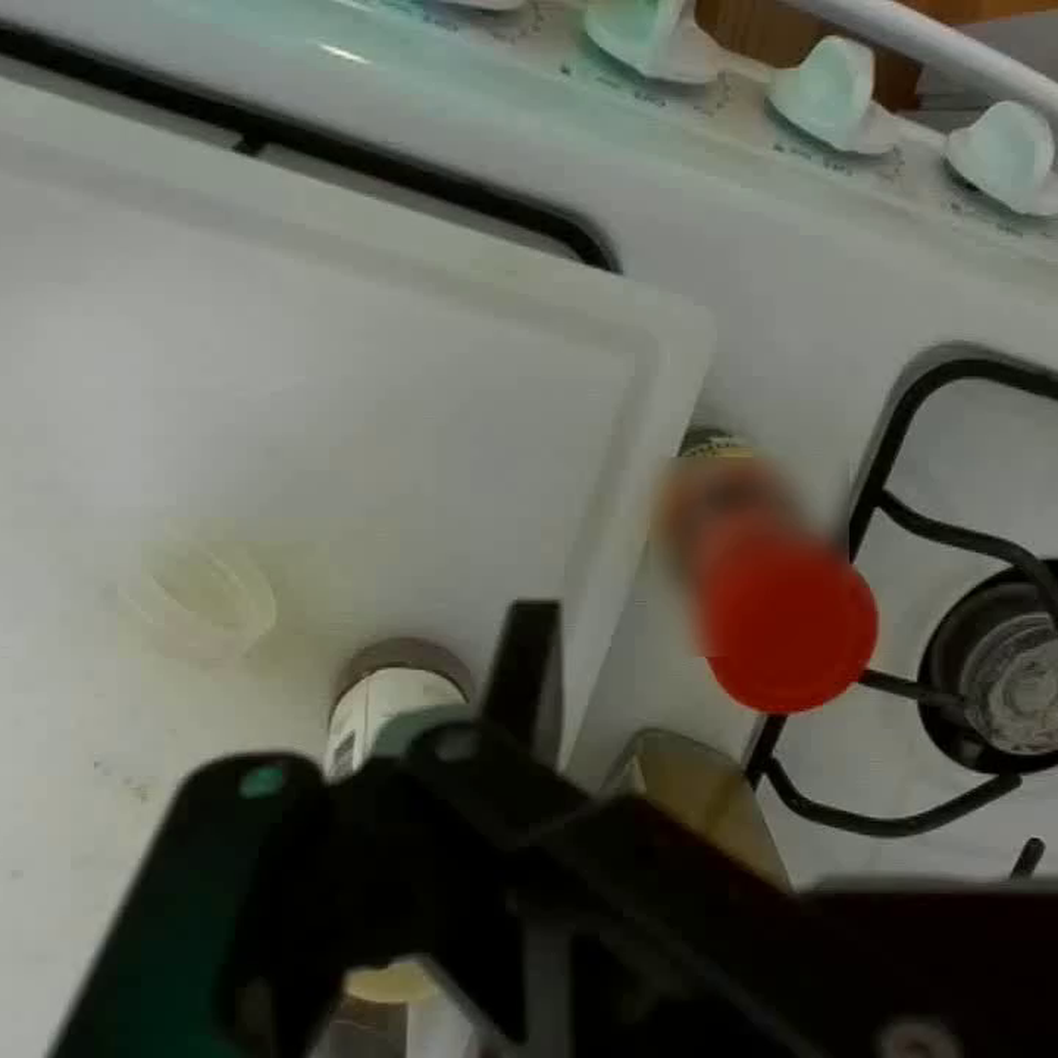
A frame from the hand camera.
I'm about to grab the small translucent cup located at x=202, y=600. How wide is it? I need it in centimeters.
The small translucent cup located at x=202, y=600: about 3.9 cm.
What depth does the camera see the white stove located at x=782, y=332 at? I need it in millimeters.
The white stove located at x=782, y=332 sits about 343 mm away.
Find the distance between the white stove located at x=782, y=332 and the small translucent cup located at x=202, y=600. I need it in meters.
0.195 m
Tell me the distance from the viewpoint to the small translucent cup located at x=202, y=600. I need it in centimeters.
Estimated at 31.7 cm.
